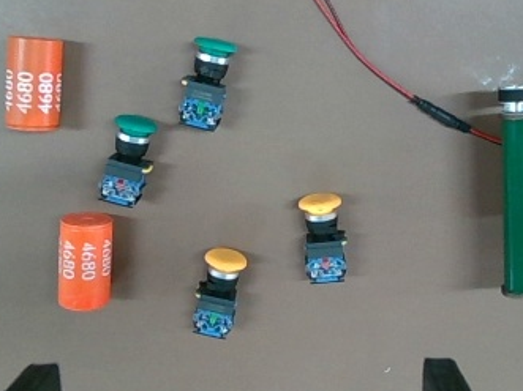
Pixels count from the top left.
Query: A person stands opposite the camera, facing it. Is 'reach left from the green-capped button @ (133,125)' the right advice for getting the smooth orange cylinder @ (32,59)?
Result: no
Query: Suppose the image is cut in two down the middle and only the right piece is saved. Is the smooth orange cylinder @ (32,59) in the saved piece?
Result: no
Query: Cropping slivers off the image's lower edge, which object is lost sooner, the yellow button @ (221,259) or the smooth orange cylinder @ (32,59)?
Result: the yellow button
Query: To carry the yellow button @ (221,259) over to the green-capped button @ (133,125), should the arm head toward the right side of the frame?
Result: no
